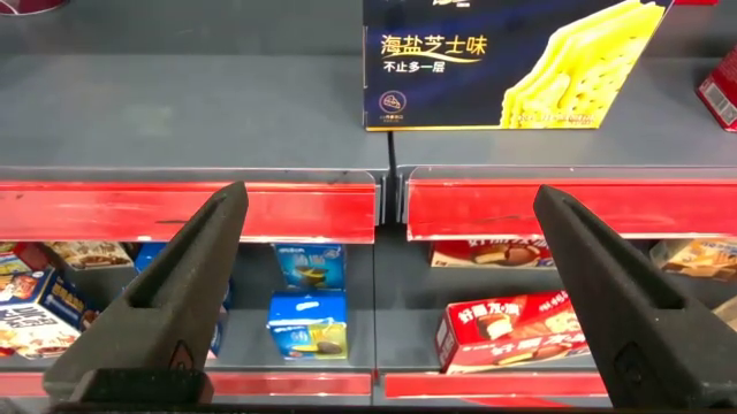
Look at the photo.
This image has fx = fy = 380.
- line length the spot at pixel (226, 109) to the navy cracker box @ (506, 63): 190 millimeters
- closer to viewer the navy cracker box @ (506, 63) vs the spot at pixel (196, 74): the navy cracker box @ (506, 63)
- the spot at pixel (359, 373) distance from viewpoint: 544 millimeters
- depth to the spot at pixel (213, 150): 245 millimeters
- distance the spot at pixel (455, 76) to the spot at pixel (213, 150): 159 millimeters
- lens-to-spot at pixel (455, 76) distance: 222 millimeters
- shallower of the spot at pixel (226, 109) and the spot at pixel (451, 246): the spot at pixel (226, 109)
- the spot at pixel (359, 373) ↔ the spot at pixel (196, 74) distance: 444 millimeters
